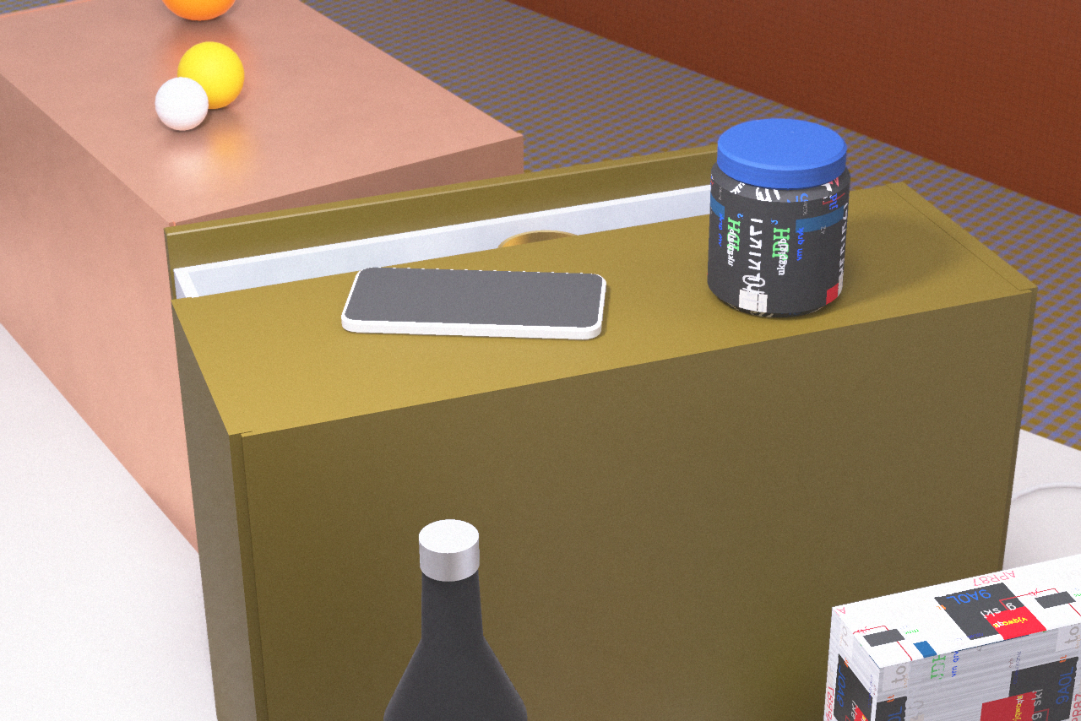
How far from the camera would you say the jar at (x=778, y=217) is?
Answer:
1.13 meters
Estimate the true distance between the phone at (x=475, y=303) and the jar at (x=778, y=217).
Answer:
0.18 meters
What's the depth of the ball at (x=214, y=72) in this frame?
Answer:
1.52 meters
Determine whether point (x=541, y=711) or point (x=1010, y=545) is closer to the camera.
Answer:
Point (x=541, y=711)
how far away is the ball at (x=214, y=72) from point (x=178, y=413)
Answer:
0.27 meters
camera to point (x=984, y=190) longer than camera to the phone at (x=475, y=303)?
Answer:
Yes
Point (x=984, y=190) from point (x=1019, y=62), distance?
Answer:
0.30 meters
